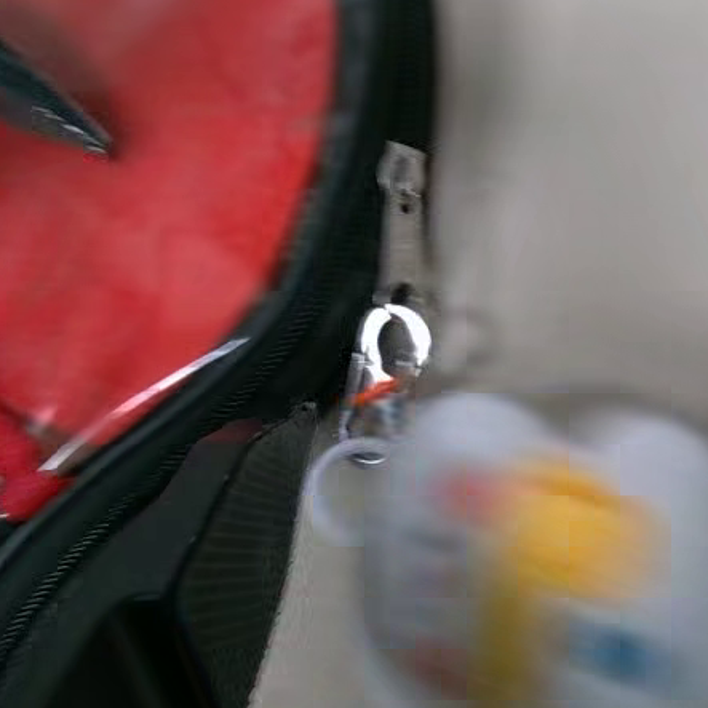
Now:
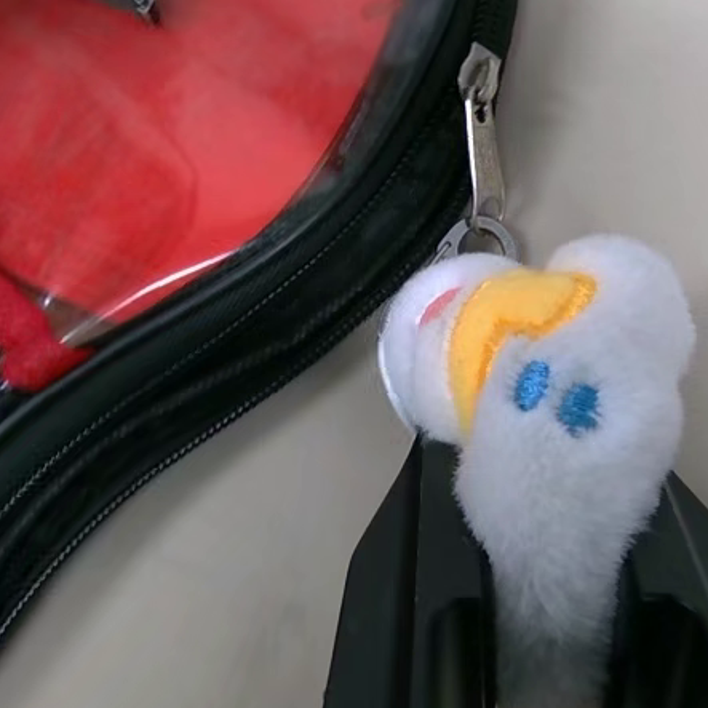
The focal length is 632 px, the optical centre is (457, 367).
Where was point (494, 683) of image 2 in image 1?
on the gripper
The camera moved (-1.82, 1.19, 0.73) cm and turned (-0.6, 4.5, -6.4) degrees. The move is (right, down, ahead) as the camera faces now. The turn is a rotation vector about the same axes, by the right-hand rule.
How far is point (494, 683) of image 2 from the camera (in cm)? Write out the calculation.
In image 1: it moves with the camera, so can't triangulate
Depth by eye ~ 6.2 cm
